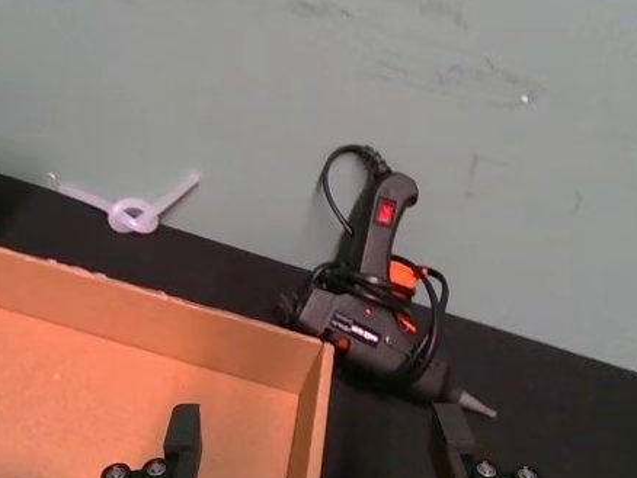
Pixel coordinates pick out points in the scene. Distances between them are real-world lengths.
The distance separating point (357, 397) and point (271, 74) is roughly 7.1 in.
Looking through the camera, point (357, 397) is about 12.2 in away.
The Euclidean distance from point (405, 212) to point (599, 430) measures 6.7 in.
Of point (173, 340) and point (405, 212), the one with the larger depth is point (405, 212).
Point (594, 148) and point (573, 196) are 1.1 in apart.
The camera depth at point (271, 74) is 12.1 in.
